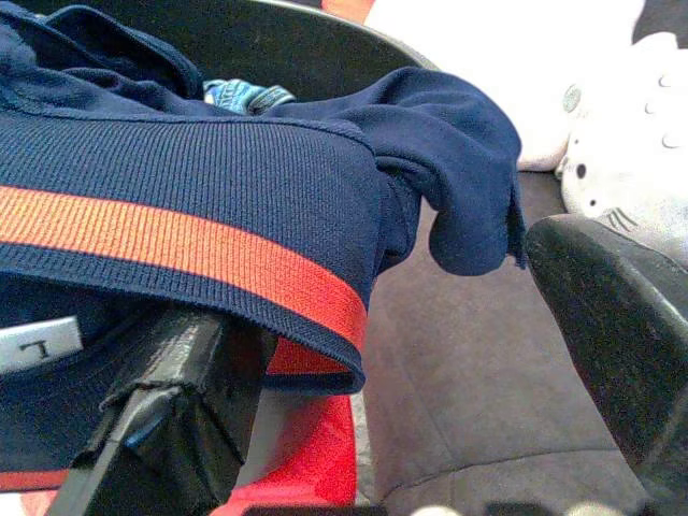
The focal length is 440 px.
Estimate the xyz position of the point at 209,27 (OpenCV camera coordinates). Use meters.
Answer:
(-0.104, -0.167, 0.327)

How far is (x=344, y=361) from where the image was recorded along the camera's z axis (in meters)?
0.09

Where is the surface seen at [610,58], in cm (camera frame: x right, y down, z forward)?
(38.7, -28.3, 64.9)

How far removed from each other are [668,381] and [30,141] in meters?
0.12

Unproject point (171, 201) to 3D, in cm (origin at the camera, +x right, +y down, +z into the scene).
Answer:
(-3.2, -0.9, 8.0)

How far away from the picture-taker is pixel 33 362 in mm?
85

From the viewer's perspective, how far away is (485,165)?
6.33 inches

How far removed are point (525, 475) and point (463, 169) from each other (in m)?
0.35

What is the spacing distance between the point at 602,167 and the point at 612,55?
18.9 cm

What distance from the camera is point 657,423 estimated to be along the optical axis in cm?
6.5

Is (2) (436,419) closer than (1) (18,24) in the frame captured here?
No

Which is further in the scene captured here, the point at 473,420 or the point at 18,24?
the point at 473,420

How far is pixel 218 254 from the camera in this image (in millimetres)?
76

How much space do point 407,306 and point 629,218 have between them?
30.0cm

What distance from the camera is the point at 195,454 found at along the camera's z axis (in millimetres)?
62

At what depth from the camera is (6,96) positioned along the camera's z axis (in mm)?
102

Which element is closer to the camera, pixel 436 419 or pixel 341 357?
pixel 341 357

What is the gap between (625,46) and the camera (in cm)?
65.6

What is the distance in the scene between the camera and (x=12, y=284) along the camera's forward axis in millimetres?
80

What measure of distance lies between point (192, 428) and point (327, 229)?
4.8 centimetres

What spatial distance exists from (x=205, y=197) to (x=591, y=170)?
0.65 metres

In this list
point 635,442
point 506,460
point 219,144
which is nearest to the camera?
point 635,442

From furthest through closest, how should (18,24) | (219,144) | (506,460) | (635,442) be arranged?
1. (506,460)
2. (18,24)
3. (219,144)
4. (635,442)
